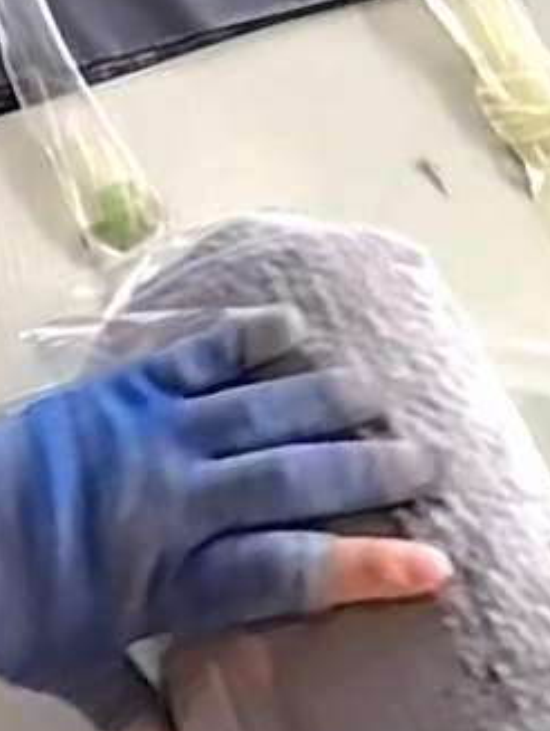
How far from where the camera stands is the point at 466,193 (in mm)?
680

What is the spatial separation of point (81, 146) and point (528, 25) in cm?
26.6

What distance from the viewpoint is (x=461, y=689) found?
395 mm

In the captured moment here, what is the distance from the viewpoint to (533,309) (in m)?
0.644

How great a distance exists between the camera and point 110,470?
0.409 m

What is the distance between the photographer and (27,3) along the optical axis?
0.689 meters

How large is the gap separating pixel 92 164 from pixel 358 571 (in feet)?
1.009

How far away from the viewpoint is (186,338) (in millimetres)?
439

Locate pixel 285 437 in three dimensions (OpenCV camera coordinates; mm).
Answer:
(3, 22, 420)

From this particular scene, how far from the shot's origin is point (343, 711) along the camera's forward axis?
0.403m

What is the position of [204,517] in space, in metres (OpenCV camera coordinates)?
(-0.022, 0.045, 0.408)

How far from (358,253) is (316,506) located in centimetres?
10.3

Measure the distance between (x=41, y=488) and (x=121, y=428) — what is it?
0.101 ft

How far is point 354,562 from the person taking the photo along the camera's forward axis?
0.404 metres

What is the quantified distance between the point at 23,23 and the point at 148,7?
70mm

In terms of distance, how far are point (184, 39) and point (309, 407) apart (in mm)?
343

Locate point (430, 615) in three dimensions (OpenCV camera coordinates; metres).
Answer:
(0.045, 0.072, 0.407)

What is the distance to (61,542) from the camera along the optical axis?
1.319 ft
